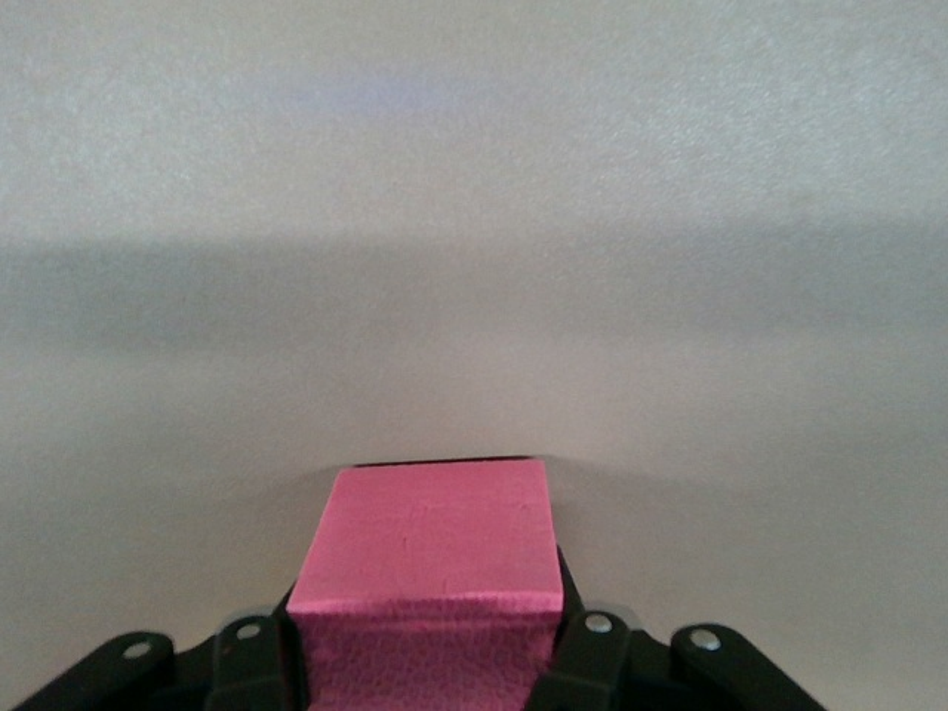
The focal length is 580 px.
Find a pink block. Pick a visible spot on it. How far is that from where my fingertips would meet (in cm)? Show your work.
Where the fingertips would meet: at (439, 566), depth: about 16.4 cm
Pink block: at (425, 606), depth: about 11.2 cm
Ahead = object depth - fingertip depth = 11.2 - 16.4 = -5.2 cm
Right of the fingertips: about 0.1 cm
Down from the fingertips: about -1.1 cm
Total distance = sqrt(ahead^2 + right^2 + down^2) = sqrt((-5.2)^2 + 0.1^2 + (-1.1)^2) = 5.3 cm
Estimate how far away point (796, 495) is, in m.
0.176
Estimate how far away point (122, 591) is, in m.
0.185
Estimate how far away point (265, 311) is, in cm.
16.1
